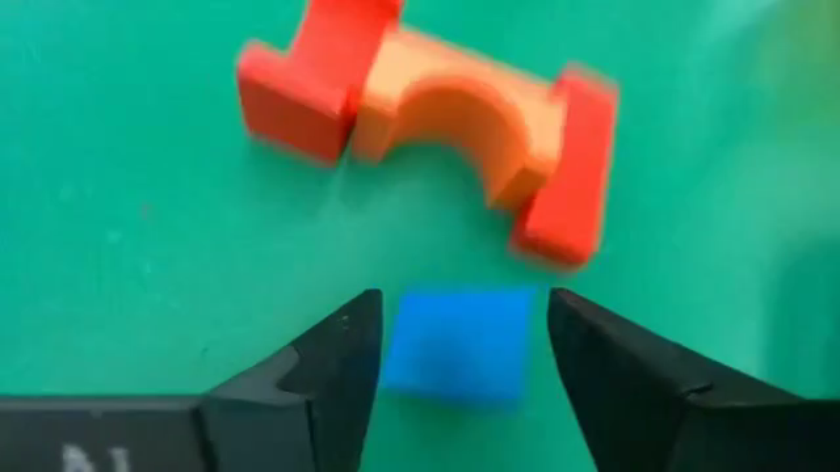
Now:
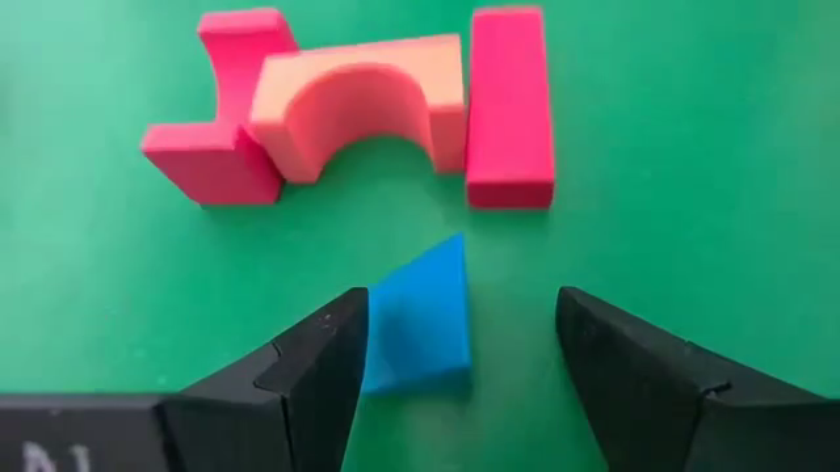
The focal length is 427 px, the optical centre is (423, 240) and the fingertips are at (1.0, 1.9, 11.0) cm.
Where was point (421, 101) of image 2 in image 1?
[518, 149]
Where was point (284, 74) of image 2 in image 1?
[404, 58]
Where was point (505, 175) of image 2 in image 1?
[559, 236]
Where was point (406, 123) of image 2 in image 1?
[479, 151]
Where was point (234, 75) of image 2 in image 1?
[337, 23]
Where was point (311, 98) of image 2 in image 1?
[427, 99]
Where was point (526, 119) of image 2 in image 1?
[583, 196]
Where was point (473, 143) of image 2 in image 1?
[538, 197]
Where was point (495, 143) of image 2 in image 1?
[556, 205]
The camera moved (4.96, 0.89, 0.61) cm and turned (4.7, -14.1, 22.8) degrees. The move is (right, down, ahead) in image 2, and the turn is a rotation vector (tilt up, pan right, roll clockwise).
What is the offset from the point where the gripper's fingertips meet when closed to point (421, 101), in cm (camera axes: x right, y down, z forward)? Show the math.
Same point in image 1: (518, 149)
Lens distortion: small
Corrected for the turn = (518, 149) rotated by (-4.7, 14.1, -22.8) degrees = (591, 126)
Parallax in x = 591 - 421 = 170 px
Pixels from centre = 591 - 423 = 168 px
Depth = (focal length * move right - pixels from centre * move ahead) / parallax = (427 * 4.96 - 168 * 0.61) / 170 = (2117.92 - 102.48) / 170 = 2015.44 / 170 = 11.9 cm
Right of the camera = (x - centre x) * depth / focal length = (421 - 423) * 11.9 / 427 = -0.1 cm
Down from the camera = (y - centre y) * depth / focal length = (101 - 240) * 11.9 / 427 = -3.9 cm
From the fingertips = (right, down, depth) - fingertips = (-0.1, -3.9, 11.9) - (1.0, 1.9, 11.0) = (-1.1, -5.8, 0.9) cm
Is that point where the fingertips would close? no
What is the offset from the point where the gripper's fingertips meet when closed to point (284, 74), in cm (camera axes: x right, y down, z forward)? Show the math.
Same point in image 1: (404, 58)
Lens distortion: small
Corrected for the turn = (404, 58) rotated by (-4.7, 14.1, -22.8) degrees = (445, 98)
Parallax in x = 445 - 284 = 161 px
Pixels from centre = 445 - 423 = 22 px
Depth = (focal length * move right - pixels from centre * move ahead) / parallax = (427 * 4.96 - 22 * 0.61) / 161 = (2117.92 - 13.42) / 161 = 2104.5 / 161 = 13.1 cm
Right of the camera = (x - centre x) * depth / focal length = (284 - 423) * 13.1 / 427 = -4.3 cm
Down from the camera = (y - centre y) * depth / focal length = (74 - 240) * 13.1 / 427 = -5.1 cm
From the fingertips = (right, down, depth) - fingertips = (-4.3, -5.1, 13.1) - (1.0, 1.9, 11.0) = (-5.3, -7.0, 2.1) cm
Is that point where the fingertips would close? no
